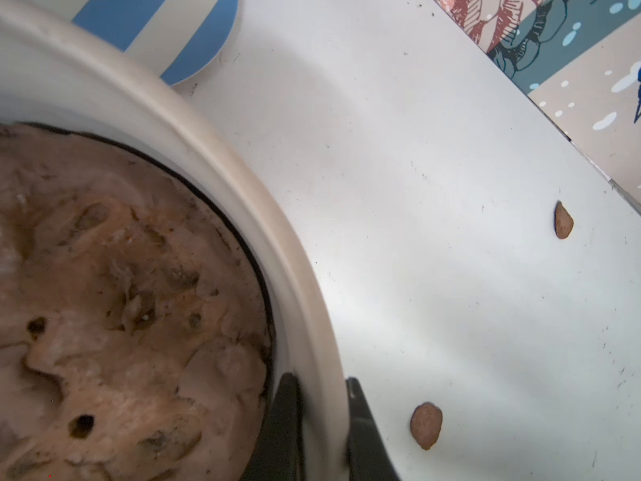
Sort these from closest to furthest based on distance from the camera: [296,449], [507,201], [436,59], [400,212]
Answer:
[296,449] → [400,212] → [436,59] → [507,201]

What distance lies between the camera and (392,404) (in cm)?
27.3

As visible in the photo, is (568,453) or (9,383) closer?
(9,383)

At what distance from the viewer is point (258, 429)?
10.2 cm

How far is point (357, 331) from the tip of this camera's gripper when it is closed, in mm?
173

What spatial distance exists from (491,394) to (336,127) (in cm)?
33.5

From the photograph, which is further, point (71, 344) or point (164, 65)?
point (164, 65)

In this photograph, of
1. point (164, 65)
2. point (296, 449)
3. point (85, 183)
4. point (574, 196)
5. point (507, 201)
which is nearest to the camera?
point (296, 449)

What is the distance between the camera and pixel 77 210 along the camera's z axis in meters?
0.089

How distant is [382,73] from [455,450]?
1.282 ft

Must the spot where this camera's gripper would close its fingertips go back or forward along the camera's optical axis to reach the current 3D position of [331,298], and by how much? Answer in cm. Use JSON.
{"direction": "forward", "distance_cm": 15.9}

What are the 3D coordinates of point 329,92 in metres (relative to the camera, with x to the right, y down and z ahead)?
(0.009, -0.136, 0.262)

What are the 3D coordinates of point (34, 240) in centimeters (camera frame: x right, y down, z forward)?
(-8.8, 0.0, 8.3)

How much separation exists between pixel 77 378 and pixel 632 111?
623mm

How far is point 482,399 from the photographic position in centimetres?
31.3

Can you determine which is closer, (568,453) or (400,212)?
(400,212)

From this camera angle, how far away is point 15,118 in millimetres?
86

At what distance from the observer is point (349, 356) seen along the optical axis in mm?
259

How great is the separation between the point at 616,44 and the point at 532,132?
11.7 centimetres

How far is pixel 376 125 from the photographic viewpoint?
0.279 meters

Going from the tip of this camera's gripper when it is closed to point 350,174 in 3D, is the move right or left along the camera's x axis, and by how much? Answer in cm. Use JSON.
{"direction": "right", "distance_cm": 2.8}

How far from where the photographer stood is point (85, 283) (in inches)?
3.41

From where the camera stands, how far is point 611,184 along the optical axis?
1.390ft

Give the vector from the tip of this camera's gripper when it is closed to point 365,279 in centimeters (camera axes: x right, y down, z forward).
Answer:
(4.3, -1.2, 17.2)

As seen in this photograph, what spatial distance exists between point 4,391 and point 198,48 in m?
0.234

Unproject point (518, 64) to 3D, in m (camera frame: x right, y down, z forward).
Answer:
(0.275, -0.229, 0.367)

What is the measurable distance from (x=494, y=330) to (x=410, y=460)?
0.548ft
